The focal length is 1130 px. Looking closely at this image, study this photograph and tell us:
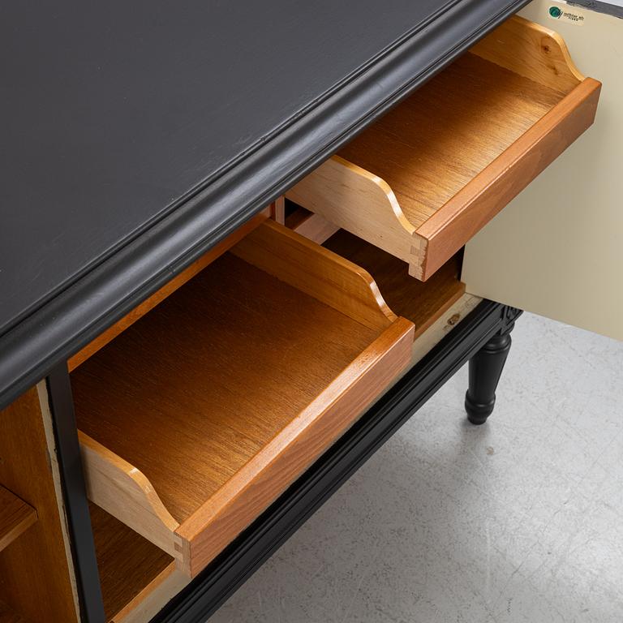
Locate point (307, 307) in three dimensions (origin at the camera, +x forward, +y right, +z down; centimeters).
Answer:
(104, 0, 0)

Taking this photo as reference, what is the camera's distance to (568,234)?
1.27m

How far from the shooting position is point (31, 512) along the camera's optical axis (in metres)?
0.88

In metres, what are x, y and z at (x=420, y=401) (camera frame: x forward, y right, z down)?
(1.34, 0.13, 0.11)

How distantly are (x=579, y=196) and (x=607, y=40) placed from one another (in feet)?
0.62

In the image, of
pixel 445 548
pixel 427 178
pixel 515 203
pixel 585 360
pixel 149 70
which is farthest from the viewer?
pixel 585 360

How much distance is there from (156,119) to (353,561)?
0.83 m

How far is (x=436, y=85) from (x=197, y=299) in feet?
1.14

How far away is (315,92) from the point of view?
2.90 feet

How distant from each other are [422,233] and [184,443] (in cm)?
26

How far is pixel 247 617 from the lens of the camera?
145 cm

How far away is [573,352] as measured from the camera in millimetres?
1807

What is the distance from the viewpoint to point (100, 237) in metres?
0.75

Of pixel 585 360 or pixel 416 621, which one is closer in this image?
pixel 416 621

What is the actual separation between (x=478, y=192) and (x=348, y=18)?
0.19 m

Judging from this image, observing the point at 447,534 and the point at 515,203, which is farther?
the point at 447,534

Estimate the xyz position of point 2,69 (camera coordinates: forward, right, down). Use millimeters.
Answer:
(861, -235, -184)

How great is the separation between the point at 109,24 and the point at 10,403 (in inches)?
14.5

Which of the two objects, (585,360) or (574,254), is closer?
(574,254)

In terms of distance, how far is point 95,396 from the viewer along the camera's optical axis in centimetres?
96

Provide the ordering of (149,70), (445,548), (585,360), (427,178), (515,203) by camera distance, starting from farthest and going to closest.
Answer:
(585,360), (445,548), (515,203), (427,178), (149,70)

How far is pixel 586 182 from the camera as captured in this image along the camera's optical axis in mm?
1209

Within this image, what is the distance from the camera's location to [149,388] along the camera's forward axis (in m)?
0.97
